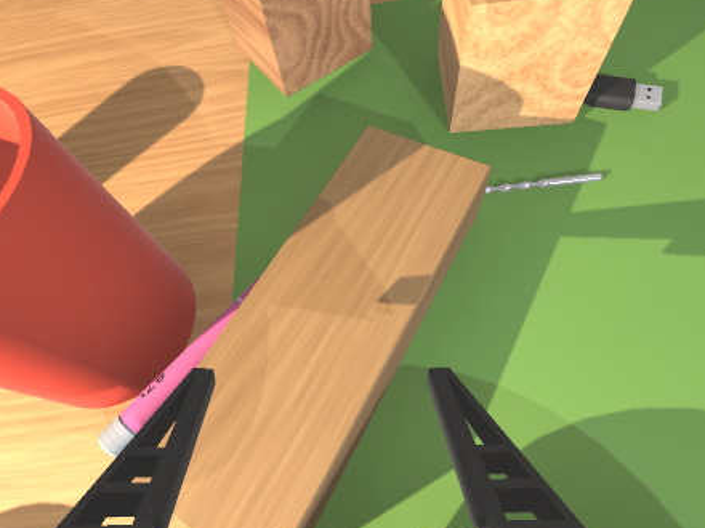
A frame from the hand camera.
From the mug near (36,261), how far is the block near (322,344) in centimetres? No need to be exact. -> 8
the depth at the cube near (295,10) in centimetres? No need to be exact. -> 20
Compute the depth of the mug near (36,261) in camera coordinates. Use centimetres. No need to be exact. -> 10
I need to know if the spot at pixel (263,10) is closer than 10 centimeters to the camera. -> no
